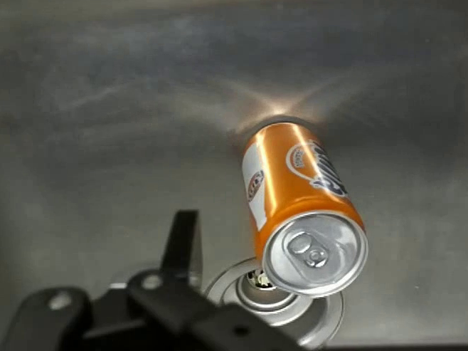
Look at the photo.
<question>To approach the drain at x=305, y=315, should a gripper at the image's centre head right or left in the picture?
Options: right | left</question>
<answer>right</answer>
<question>Where would you grab the drain, its left or right side, to pull it out toward the nearest side edge of the image?
Options: left | right</question>
<answer>right</answer>
